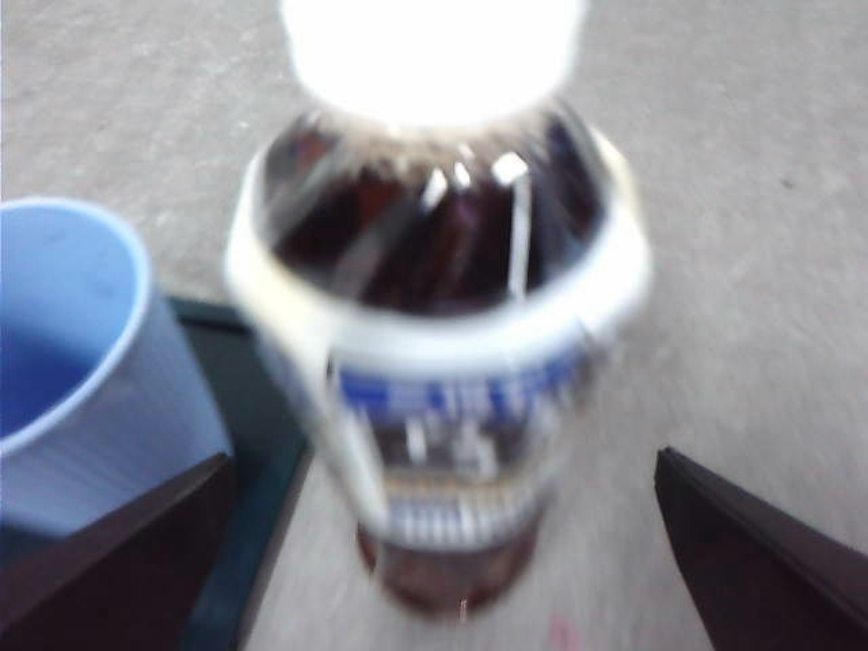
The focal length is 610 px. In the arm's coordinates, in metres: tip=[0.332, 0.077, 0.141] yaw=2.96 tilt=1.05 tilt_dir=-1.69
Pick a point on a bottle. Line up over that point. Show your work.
Bottle: at (438, 261)
Spot straight below the gripper: (449, 470)
Error right in the picture ≈ 0.004 m
Error up in the picture ≈ -0.004 m
Picture right, in the arm's axes = (cos(yaw), sin(yaw)) = (cos(2.96), sin(2.96)) = (-0.984, 0.181)
Picture up, in the arm's axes = (-sin(yaw), cos(yaw)) = (-0.181, -0.984)
Move = error right × picture right + error up × picture up = 0.004 × (-0.984, 0.181) + (-0.004) × (-0.181, -0.984) = (-0.003, 0.005) m
Goal = tip + move = (0.332, 0.077) + (-0.003, 0.005) = (0.329, 0.082) m
Length of the move = √((-0.003)² + 0.005²) = 0.006 m
Lined up before the move (within 0.02 m)? 0.006 < 0.02, so yes
